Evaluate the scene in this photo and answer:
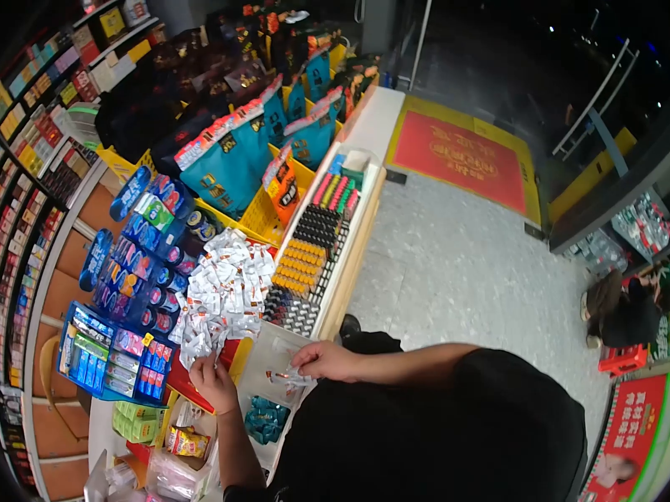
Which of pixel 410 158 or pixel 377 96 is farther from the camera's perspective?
pixel 410 158

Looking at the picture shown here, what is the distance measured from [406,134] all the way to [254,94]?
1726 mm

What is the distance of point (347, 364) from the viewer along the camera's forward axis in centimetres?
41.7

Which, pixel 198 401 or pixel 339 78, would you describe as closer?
pixel 198 401

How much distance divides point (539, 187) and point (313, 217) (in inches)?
86.19

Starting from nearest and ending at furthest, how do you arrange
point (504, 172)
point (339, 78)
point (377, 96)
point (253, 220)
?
point (253, 220)
point (339, 78)
point (377, 96)
point (504, 172)

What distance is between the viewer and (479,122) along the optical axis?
202.0 centimetres

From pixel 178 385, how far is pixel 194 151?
53.5 centimetres

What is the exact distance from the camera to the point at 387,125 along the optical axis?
3.087 feet

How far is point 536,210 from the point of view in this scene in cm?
162.7

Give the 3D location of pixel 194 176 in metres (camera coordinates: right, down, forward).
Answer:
(-0.308, -0.167, 0.487)

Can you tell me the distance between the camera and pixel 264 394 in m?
0.630

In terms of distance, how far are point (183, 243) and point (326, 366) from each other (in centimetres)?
52.3

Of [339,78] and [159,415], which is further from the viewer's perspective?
[339,78]

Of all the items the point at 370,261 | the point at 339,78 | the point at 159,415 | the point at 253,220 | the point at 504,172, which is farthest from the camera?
the point at 504,172

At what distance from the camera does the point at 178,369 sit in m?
0.472

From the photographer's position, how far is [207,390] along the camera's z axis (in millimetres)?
402

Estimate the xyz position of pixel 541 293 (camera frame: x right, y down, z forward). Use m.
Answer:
(1.500, 0.289, 1.403)

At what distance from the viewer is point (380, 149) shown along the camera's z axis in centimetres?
86.5

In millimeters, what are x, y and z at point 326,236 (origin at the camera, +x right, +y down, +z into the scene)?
(-21, -35, 615)

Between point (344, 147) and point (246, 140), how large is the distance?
35.4 centimetres

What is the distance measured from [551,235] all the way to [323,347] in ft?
6.723

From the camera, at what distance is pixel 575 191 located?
144.6 centimetres
